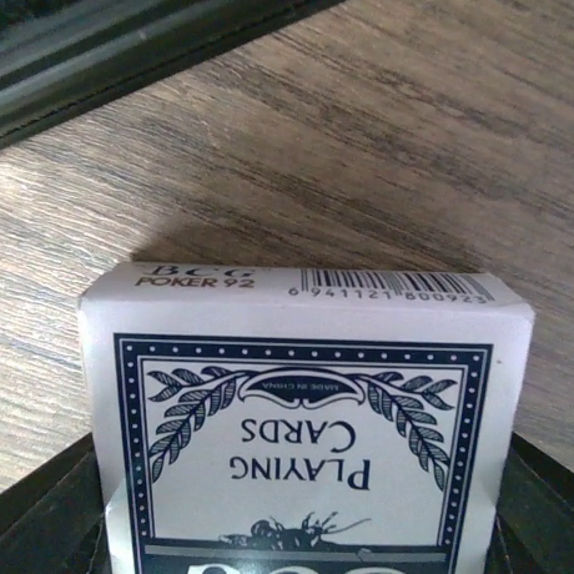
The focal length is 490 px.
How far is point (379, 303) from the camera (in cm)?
6.8
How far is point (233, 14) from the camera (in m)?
0.068
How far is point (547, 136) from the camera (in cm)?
7.9
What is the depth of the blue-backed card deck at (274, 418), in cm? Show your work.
True size ~ 6.3 cm
Endpoints: (94, 418), (512, 418)
Apparent size = 512 - 94 = 418 px
Depth = focal length * true size / apparent size = 490 * 6.3 / 418 = 7.4 cm
